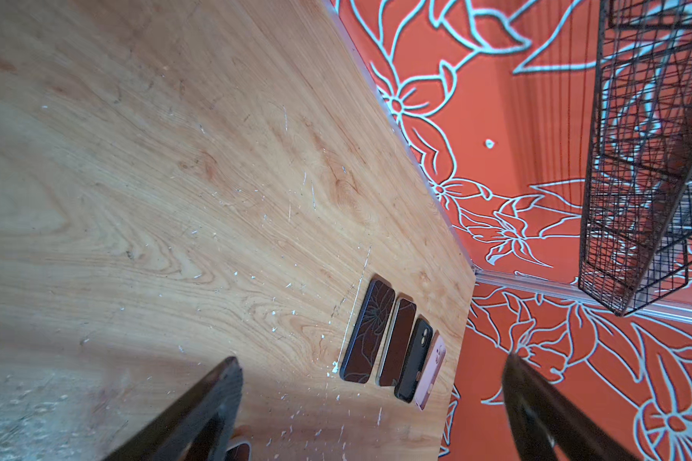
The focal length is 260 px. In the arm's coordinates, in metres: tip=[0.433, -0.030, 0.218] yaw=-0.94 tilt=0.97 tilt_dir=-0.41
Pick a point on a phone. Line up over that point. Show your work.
Phone: at (366, 340)
Spot straight below the gripper: (178, 281)
Offset right in the picture ≈ 0.244 m
Offset up in the picture ≈ -0.137 m
Picture right, in the arm's axes = (cos(yaw), sin(yaw)) = (cos(-0.94), sin(-0.94)) = (0.590, -0.808)
Picture up, in the arm's axes = (-sin(yaw), cos(yaw)) = (0.808, 0.590)
Move = offset right × picture right + offset up × picture up = 0.244 × (0.590, -0.808) + (-0.137) × (0.808, 0.590) = (0.033, -0.278) m
Target = tip + move = (0.433, -0.030) + (0.033, -0.278) = (0.466, -0.308) m
Length of the move = √(0.033² + (-0.278)²) = 0.280 m
Lined up already (within 0.02 m)? 0.280 ≥ 0.02, so no
